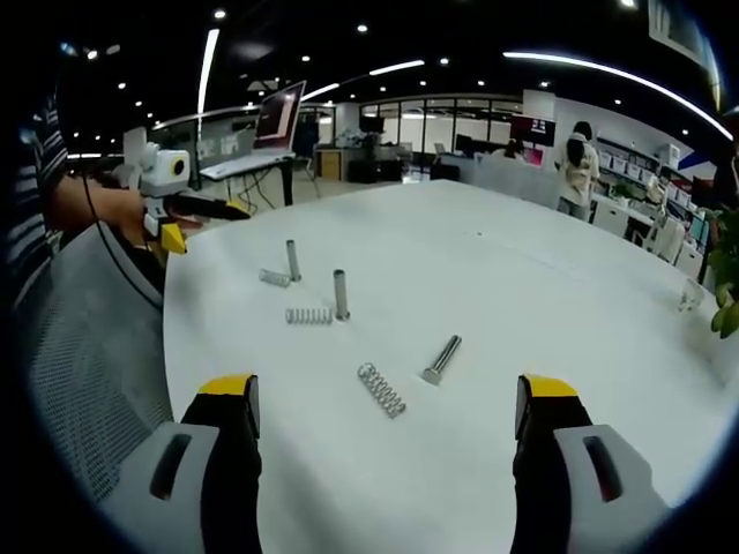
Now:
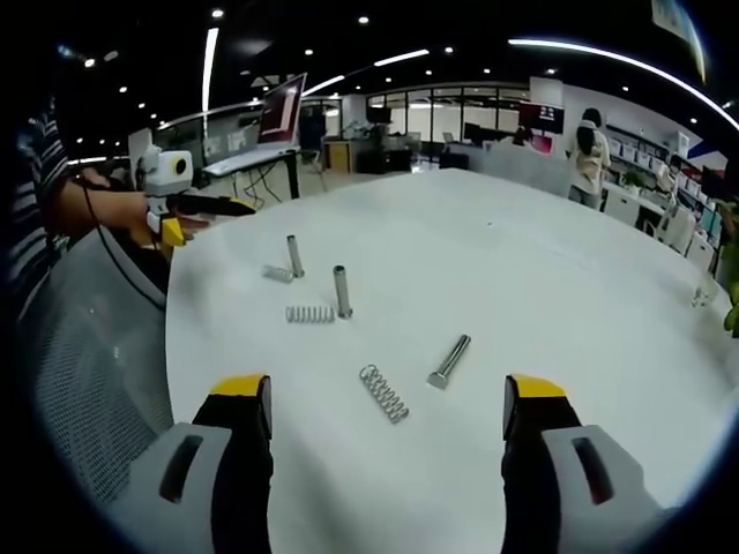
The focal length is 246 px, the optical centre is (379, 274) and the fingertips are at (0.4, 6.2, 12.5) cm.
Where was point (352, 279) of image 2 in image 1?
[349, 284]
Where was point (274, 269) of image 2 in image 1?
[271, 273]
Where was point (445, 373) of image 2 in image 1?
[438, 369]
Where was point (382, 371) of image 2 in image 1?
[379, 369]
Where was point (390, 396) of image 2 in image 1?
[388, 392]
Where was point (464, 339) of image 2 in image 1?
[455, 339]
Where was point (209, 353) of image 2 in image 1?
[206, 355]
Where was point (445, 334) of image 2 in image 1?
[436, 335]
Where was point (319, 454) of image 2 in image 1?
[314, 450]
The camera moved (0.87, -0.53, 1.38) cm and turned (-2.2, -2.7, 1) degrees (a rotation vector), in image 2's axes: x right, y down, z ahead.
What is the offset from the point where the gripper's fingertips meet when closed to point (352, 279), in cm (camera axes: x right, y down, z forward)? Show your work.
In image 1: (349, 284)
Lens distortion: small
Without the rotation = (349, 284) rotated by (2.2, 2.7, -1) degrees = (361, 275)
Parallax in x = 361 - 352 = 9 px, too small to triangulate
Depth ~ 31.6 cm
Right of the camera = (x - centre x) * depth / focal length = (352 - 379) * 31.6 / 246 = -3.5 cm
Down from the camera = (y - centre y) * depth / focal length = (279 - 274) * 31.6 / 246 = 0.6 cm
Offset = (right, down, depth) - fingertips = (-3.5, 0.6, 31.6) - (0.4, 6.2, 12.5) = (-3.9, -5.6, 19.1) cm
Between the fingers? no
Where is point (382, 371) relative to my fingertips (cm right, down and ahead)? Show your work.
In image 1: (379, 369)
Lens distortion: small
Without the rotation = (379, 369) rotated by (2.2, 2.7, -1) degrees = (392, 358)
Parallax in y = 358 - 371 = -13 px
Pixels from centre = 358 - 274 = 84 px
Depth = (focal length * move down - pixels from centre * move ahead) / parallax = (246 * (-0.53) - 84 * 1.38) / (-13) = (-130.38 - 115.92) / (-13) = -246.3 / (-13) = 18.9 cm
Right of the camera ~ 0.2 cm
Down from the camera ~ 7.9 cm
Offset = (right, down, depth) - fingertips = (0.2, 7.9, 18.9) - (0.4, 6.2, 12.5) = (-0.2, 1.7, 6.4) cm
Between the fingers? no
